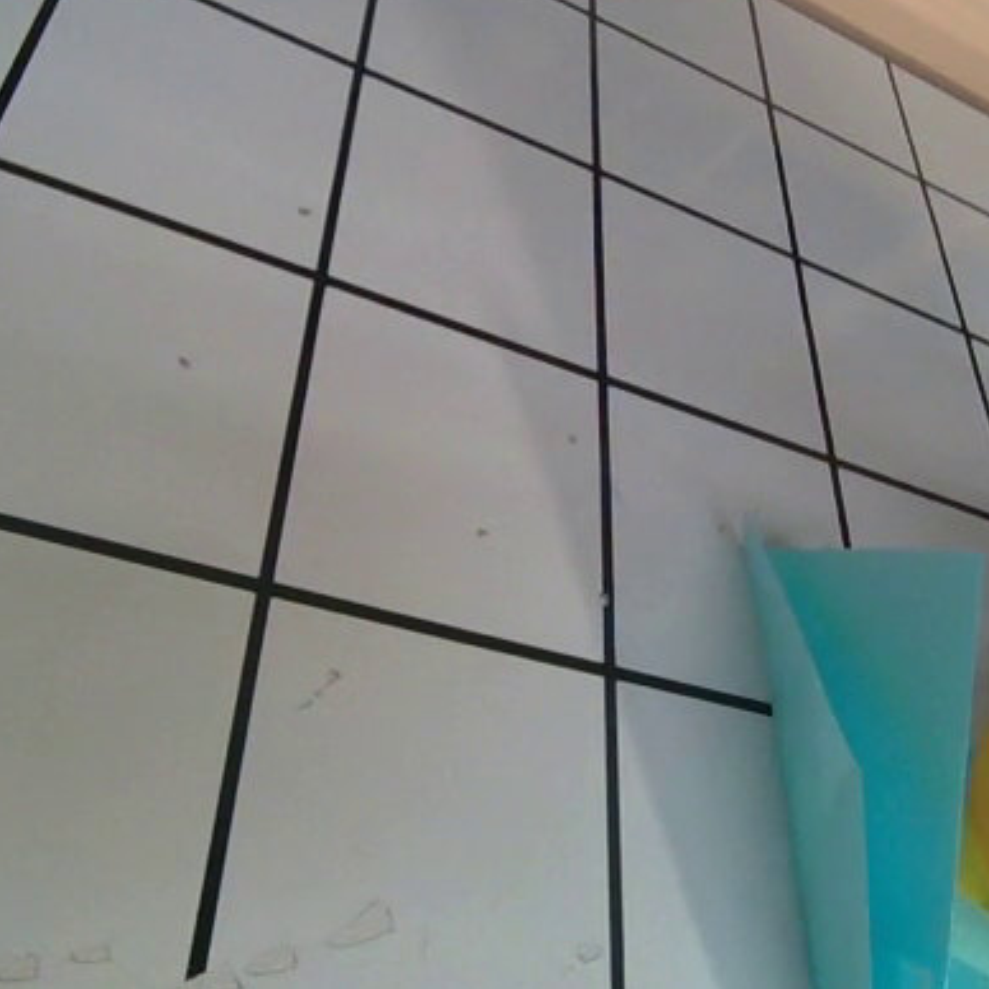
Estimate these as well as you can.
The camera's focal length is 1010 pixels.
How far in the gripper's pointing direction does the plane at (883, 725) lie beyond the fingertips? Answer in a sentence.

The along-axis distance from the fingertips to the plane at (883, 725) works out to 5.0 in.

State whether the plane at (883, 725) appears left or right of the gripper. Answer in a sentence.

The plane at (883, 725) is positioned to the gripper's right.

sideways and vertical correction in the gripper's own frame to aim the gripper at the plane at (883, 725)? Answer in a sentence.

The in-plane displacement from the gripper axis to the plane at (883, 725) amounts to 4.3 in to the right and 4.8 in down.

